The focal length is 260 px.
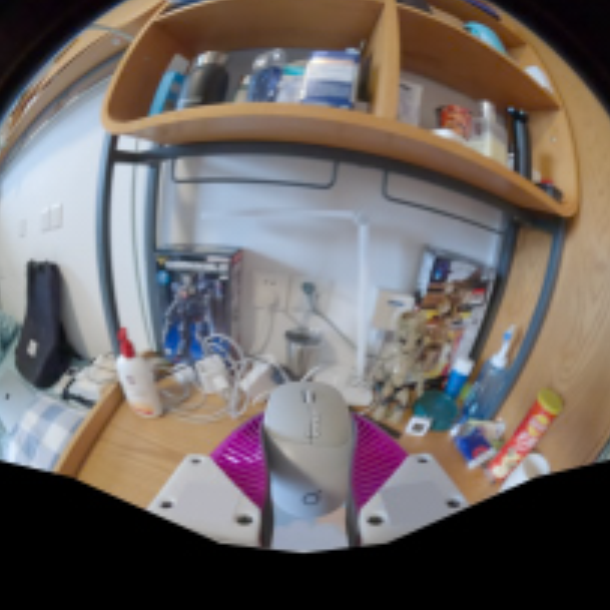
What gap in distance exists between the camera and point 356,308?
24.71 inches

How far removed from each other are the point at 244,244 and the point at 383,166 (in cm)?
34.5

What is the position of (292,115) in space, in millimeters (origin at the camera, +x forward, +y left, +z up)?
(238, 13, 213)

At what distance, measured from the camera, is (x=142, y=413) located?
0.434 meters

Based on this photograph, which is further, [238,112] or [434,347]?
[434,347]

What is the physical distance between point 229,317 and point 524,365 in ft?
2.292

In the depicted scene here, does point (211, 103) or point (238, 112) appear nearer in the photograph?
point (238, 112)

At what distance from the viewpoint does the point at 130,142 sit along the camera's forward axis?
45.6cm

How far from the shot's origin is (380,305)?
57.8 centimetres

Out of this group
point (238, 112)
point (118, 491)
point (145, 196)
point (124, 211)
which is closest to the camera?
point (238, 112)

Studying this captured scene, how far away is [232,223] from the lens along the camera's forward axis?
564 millimetres

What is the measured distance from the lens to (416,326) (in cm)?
51.1

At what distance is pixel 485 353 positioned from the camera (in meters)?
0.604

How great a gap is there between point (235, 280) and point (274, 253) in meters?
0.107

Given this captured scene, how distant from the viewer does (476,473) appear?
14.66 inches

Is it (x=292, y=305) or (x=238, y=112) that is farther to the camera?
(x=292, y=305)

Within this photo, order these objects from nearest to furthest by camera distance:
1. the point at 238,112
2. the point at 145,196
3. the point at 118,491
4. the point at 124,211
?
the point at 238,112
the point at 118,491
the point at 145,196
the point at 124,211

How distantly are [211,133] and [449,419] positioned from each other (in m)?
0.730

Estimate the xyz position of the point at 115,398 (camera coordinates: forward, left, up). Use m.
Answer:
(0.443, 0.424, -0.203)

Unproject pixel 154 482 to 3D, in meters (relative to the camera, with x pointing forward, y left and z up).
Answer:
(0.310, 0.257, -0.298)

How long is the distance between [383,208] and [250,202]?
0.957ft

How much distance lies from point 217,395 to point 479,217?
761 mm

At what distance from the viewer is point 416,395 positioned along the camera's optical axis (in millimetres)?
577
